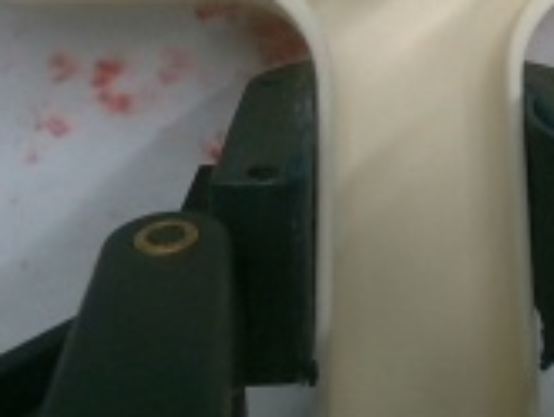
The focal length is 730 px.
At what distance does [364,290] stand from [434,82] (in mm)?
29

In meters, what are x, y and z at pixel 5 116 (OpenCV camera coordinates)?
(-0.040, -0.014, 0.114)

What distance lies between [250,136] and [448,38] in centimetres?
3.3

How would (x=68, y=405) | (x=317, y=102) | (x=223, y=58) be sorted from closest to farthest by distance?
(x=68, y=405), (x=317, y=102), (x=223, y=58)

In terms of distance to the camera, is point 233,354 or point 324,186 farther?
point 324,186

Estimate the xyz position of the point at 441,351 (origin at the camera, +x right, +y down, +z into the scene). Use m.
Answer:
(0.022, 0.019, 0.095)

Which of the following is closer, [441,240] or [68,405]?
[68,405]

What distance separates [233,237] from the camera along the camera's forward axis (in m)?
0.07

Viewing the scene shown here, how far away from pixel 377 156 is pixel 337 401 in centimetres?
3.3

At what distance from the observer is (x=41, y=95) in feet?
0.37

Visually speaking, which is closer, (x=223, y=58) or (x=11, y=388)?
(x=11, y=388)

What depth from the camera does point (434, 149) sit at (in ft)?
0.32

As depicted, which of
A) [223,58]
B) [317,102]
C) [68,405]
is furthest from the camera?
[223,58]

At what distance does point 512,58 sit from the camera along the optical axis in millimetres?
86

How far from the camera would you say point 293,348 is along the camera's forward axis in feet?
0.25

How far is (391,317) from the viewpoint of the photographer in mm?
97

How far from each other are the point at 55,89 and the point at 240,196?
0.176 feet

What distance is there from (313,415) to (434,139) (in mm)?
39

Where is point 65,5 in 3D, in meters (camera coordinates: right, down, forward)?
(-0.031, -0.030, 0.112)

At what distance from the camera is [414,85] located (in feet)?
0.32

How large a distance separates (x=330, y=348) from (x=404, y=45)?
4.1cm

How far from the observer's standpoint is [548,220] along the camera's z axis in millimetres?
78

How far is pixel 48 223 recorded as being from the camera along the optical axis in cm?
11.3
